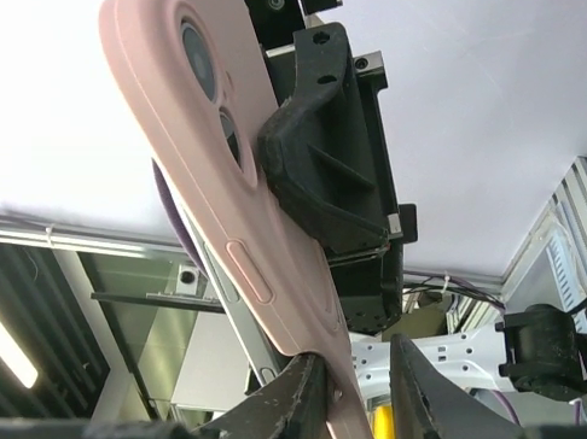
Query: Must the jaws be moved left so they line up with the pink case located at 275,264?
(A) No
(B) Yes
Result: (B)
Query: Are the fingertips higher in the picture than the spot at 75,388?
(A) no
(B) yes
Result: (B)
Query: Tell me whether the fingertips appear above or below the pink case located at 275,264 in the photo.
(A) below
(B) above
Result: (A)
